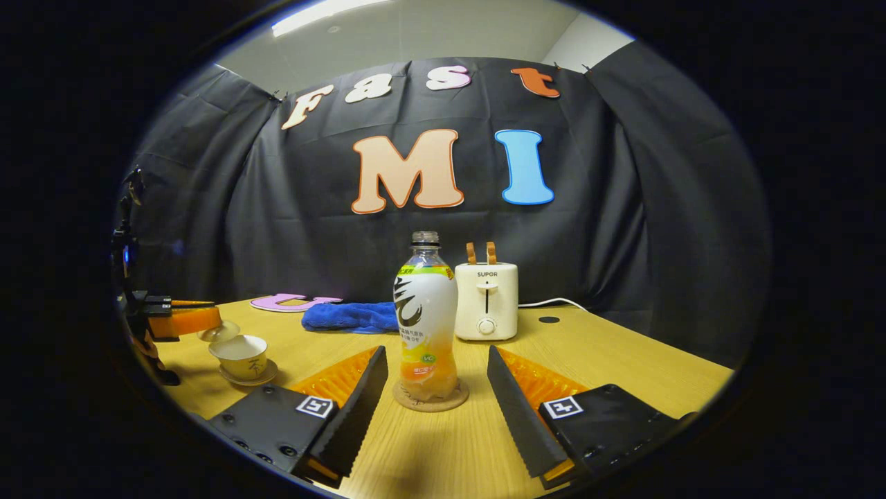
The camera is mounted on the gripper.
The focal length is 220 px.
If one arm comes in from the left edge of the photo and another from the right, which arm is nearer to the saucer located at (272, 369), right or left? left
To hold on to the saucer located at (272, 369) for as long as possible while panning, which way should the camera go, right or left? left
